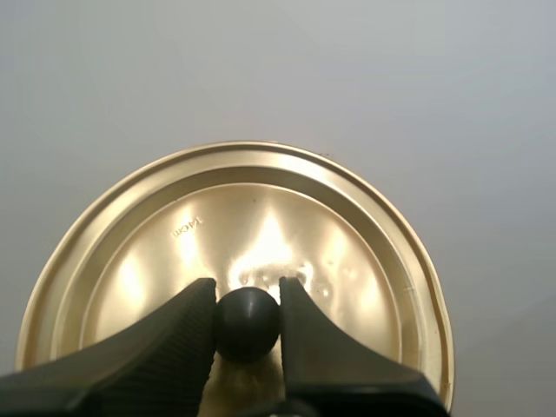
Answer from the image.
how far away is the spot at (349,29) from the camera in this shot
A: 33.2 centimeters
B: 18.7 centimeters
C: 104.7 centimeters
D: 59.0 centimeters
Answer: A
In this picture, how far from the camera is the spot at (524,58)?
A: 150.7 centimeters
B: 16.0 centimeters
C: 33.9 centimeters
D: 71.4 centimeters
Answer: C
What is the distance between the camera and the spot at (119,49)?
A: 12.1 centimeters
B: 19.8 centimeters
C: 53.2 centimeters
D: 32.5 centimeters
Answer: D
the spot at (48,188) further than 70 centimeters from cam
A: Yes
B: No
Answer: B
depth from camera for the spot at (515,46)
A: 33.6 centimeters
B: 52.5 centimeters
Answer: A
how far away is the spot at (234,79) from the camera in this shot
A: 6.6 centimeters
B: 33.9 centimeters
C: 19.7 centimeters
D: 11.4 centimeters
Answer: B
Distance from the spot at (349,29) to the spot at (119,49)?
A: 22.6 centimeters
B: 13.6 centimeters
C: 37.4 centimeters
Answer: A
Give the 3D distance separating the spot at (524,58) and the spot at (234,79).
A: 49.1 centimeters
B: 29.3 centimeters
C: 82.1 centimeters
Answer: B
